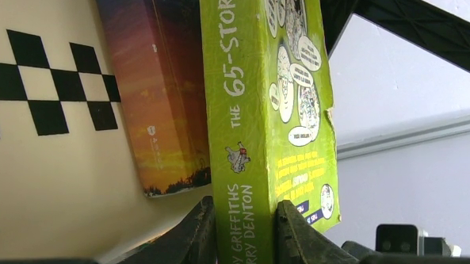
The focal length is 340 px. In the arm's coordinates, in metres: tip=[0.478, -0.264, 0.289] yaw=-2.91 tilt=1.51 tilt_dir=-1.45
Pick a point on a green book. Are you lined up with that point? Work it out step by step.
Green book: pixel (269, 99)
Spot straight below the gripper: (174, 223)
Gap right in the image ≈ -0.033 m, ignoring height (the point only appears right of the landing spot because of the viewpoint)
Gap up in the image ≈ 0.022 m
Image right, in the arm's axes = (cos(yaw), sin(yaw)) = (cos(-2.91), sin(-2.91)) = (-0.973, -0.230)
Image up, in the arm's axes = (-sin(yaw), cos(yaw)) = (0.230, -0.973)
Move = gap right × image right + gap up × image up = -0.033 × (-0.973, -0.230) + 0.022 × (0.230, -0.973) = (0.037, -0.014) m
New position = tip + move = (0.478, -0.264) + (0.037, -0.014) = (0.515, -0.278) m
Distance to move = √(0.037² + (-0.014)²) = 0.040 m
Lined up (within 0.02 m)? 0.040 ≥ 0.02, so no
